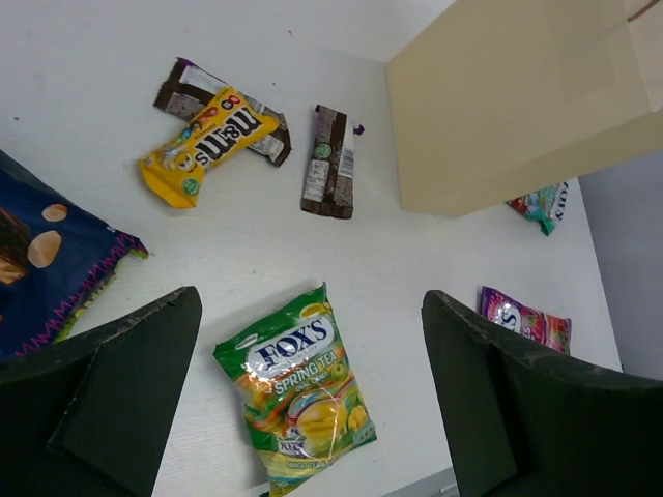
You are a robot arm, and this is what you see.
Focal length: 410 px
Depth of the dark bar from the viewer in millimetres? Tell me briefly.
The dark bar is at a depth of 446 millimeters.
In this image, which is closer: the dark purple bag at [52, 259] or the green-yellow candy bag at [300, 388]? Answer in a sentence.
Between the green-yellow candy bag at [300, 388] and the dark purple bag at [52, 259], the nearer to the camera turns out to be the dark purple bag.
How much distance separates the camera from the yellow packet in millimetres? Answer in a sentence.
In this image, the depth of the yellow packet is roughly 365 millimeters.
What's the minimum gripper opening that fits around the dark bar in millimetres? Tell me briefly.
The dark bar has a width of 49 millimeters.
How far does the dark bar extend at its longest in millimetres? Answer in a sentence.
Measured end to end, the dark bar is approximately 118 millimeters.
